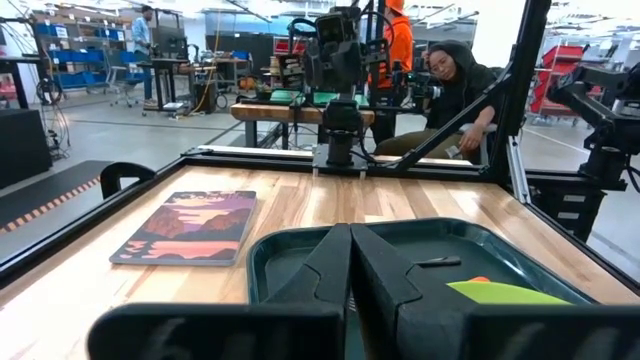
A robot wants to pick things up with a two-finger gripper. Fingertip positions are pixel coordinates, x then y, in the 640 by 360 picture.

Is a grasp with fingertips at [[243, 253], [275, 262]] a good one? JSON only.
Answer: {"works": true}

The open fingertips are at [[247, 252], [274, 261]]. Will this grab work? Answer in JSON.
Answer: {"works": true}

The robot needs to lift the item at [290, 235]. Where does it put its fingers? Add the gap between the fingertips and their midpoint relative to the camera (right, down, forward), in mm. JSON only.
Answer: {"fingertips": [[237, 253], [281, 264]], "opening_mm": 63, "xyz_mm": [-81, 98, 413]}

